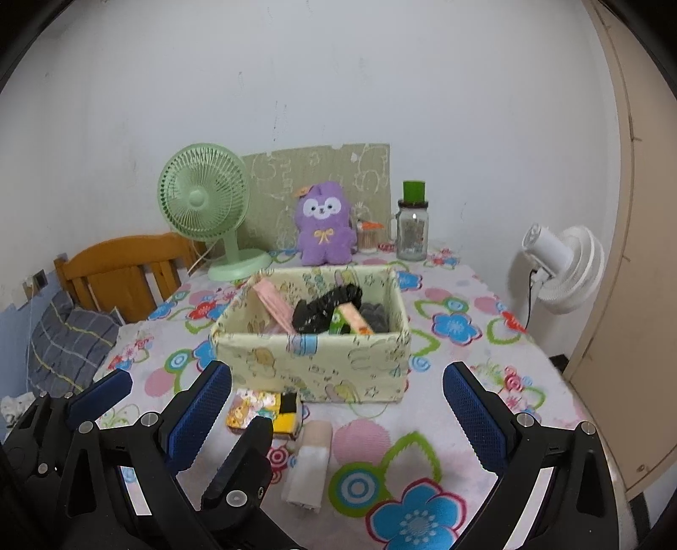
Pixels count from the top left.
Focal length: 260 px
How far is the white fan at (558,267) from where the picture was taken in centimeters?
54.2 cm or so.

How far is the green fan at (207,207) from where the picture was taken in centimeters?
45.6 cm or so.

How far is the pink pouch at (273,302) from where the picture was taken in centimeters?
34.0 cm or so.

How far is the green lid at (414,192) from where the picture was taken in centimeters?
53.1 cm or so.

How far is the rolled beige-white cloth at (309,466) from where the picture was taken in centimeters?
19.2 cm or so.

